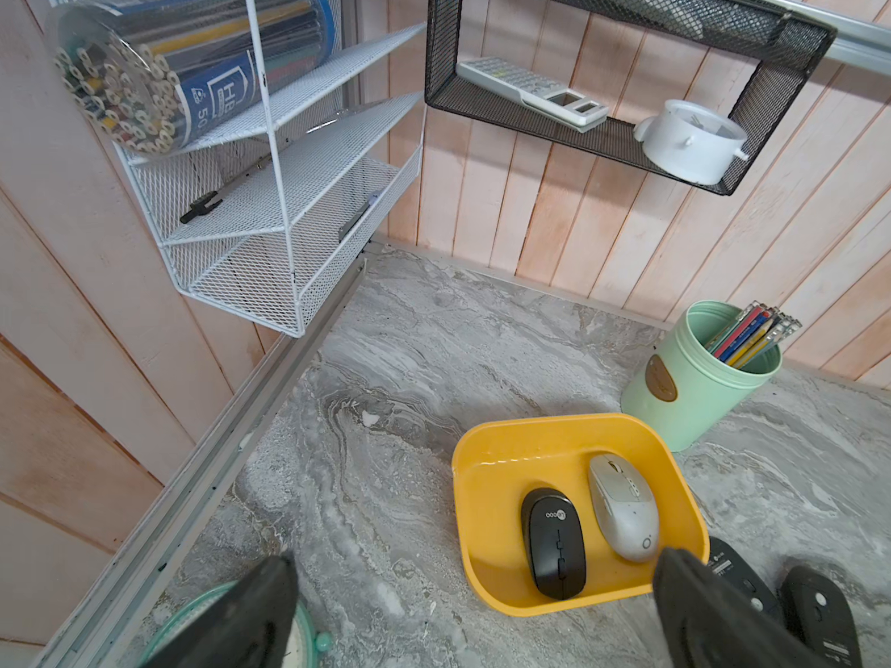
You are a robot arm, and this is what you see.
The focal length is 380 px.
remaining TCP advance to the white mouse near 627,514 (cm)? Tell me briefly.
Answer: Close to 20.7cm.
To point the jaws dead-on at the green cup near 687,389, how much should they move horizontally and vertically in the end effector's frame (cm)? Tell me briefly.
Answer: Move the gripper 22.7cm right and 13.4cm down.
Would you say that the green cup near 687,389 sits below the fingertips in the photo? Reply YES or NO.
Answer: NO.
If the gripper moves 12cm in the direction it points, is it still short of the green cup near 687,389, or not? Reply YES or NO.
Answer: YES.
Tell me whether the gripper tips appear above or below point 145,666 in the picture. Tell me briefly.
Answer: The gripper tips appear above point 145,666 in the picture.
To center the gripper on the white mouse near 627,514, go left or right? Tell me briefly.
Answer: The answer is right.
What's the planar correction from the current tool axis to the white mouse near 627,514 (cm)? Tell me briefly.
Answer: You'd move 15.2cm right and 22.3cm down.
